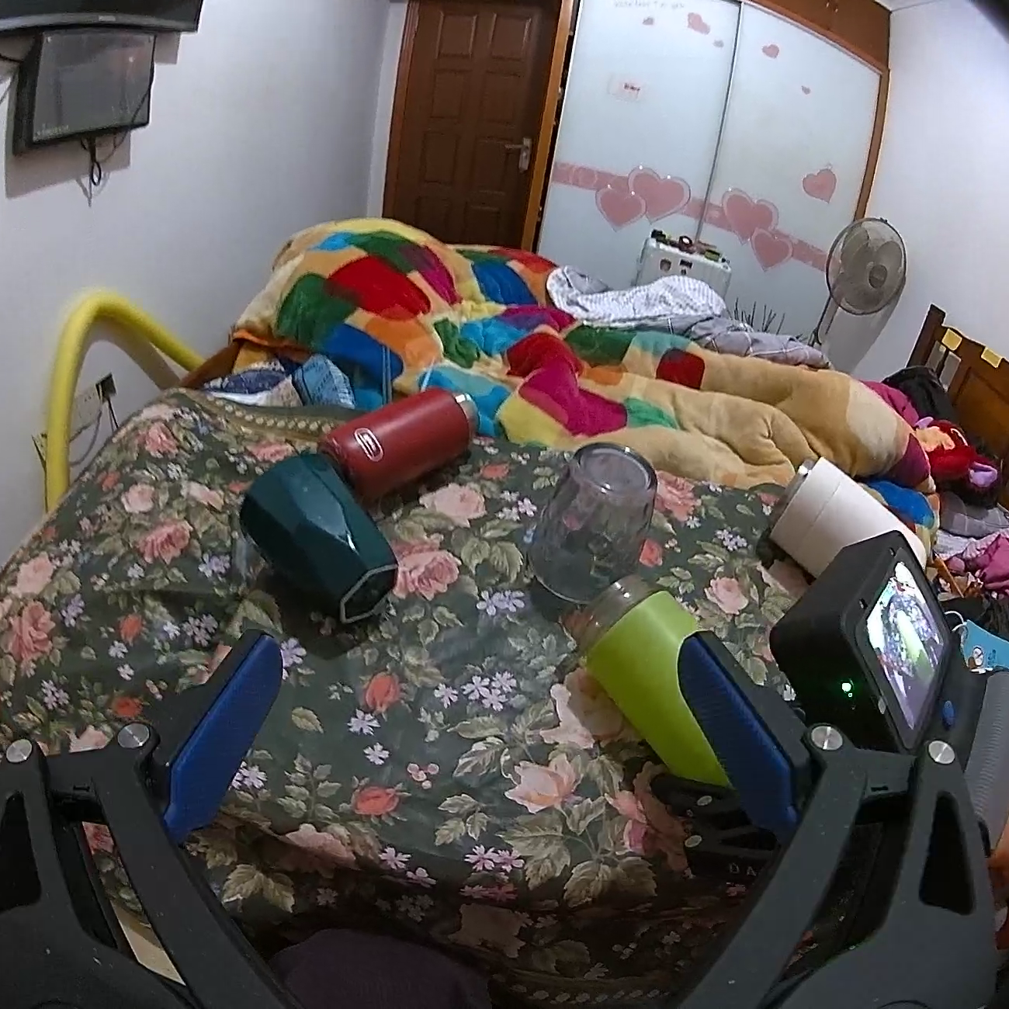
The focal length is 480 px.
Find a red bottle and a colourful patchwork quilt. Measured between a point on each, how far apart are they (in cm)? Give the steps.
Red bottle: pixel (407, 439), depth ~ 33.3 cm
Colourful patchwork quilt: pixel (407, 310), depth ~ 70.7 cm
Gap across the image ~ 26.5 cm
Depth gap = 70.7 - 33.3 = 37.4 cm
Distance = sqrt(gap across the image**2 + depth gap**2) = sqrt(26.5**2 + 37.4**2) = 45.8 cm
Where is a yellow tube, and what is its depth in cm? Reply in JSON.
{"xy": [96, 306], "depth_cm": 83.6}
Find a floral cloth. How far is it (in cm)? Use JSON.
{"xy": [441, 779], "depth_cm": 20.9}
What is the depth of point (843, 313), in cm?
166.3
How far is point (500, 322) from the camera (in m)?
0.851
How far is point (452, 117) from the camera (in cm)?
203.9
